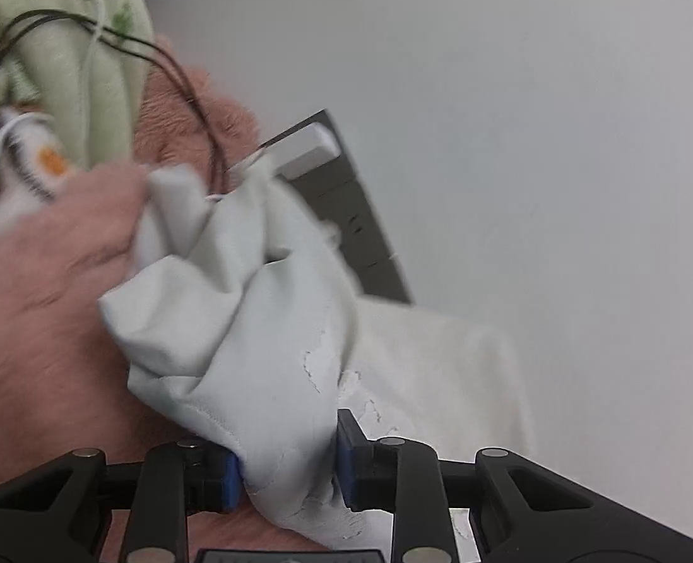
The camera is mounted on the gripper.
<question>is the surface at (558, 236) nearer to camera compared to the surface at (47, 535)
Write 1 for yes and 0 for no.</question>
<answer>0</answer>
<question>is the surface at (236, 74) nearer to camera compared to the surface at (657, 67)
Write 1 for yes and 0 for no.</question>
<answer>0</answer>
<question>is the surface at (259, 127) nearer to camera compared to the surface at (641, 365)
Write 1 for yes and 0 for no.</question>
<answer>0</answer>
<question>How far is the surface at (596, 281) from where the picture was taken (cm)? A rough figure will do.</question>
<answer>38 cm</answer>
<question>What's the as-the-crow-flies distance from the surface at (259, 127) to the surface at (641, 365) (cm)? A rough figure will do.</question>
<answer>45 cm</answer>
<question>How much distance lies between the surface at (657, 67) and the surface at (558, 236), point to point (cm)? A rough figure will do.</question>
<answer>22 cm</answer>
